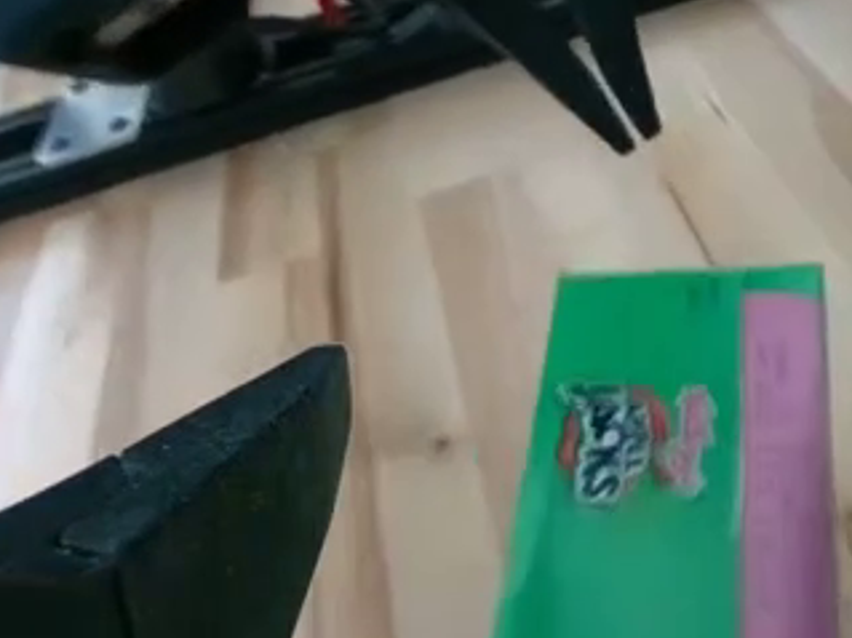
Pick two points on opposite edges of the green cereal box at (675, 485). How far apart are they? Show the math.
True size: about 3.9 cm
Edges: (522, 485), (831, 485)
Size in the image = 831 - 522 = 309 px
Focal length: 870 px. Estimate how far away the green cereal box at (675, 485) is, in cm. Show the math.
Depth = focal length * true size / size in the image = 870 * 3.9 / 309 = 11.0 cm
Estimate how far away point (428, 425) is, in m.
0.28
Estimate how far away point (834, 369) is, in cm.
25.9
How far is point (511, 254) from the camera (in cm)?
32.5
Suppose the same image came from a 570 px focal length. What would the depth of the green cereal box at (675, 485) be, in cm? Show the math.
Depth = focal length * true size / size in the image = 570 * 3.9 / 309 = 7.2 cm
